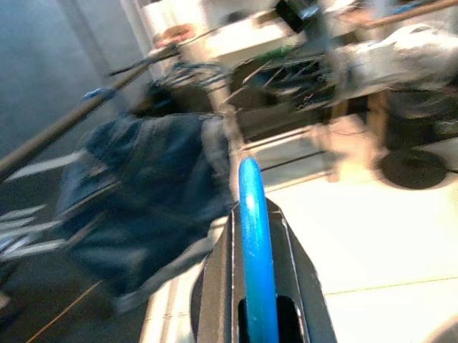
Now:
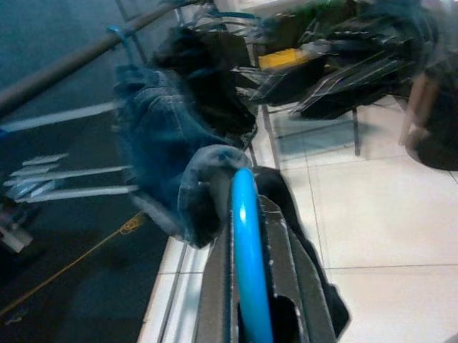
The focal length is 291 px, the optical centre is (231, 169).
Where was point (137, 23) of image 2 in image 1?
[115, 85]
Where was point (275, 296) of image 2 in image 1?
on the gripper
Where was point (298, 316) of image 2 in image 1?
on the gripper
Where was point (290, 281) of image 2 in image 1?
on the gripper
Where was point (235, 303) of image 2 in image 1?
on the gripper
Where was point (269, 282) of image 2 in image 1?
on the gripper
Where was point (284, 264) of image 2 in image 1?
on the gripper
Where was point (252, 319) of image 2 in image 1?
on the gripper
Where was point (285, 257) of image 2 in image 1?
on the gripper
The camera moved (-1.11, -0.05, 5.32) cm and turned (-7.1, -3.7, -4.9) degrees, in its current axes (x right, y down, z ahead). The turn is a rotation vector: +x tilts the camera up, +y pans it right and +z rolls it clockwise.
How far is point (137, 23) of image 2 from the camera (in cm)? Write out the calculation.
Same point in image 1: (115, 85)
Lens distortion: small
With the camera's turn undone = (115, 85) rotated by (7.1, 3.7, 4.9) degrees = (141, 38)
Shift in y = 38 − 23 = 15 px
Pixels from centre = 38 − 169 = -131 px
Depth = (focal length × move down − pixels from centre × move ahead) ÷ shift = (291 × (-0.05) − (-131) × 5.32) ÷ 15 = (-14.55 − (-696.92)) ÷ 15 = 682.37 ÷ 15 = 45.5 cm
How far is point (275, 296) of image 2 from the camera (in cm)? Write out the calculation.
Same point in image 1: it moves with the camera, so can't triangulate
Depth ≈ 6.5 cm
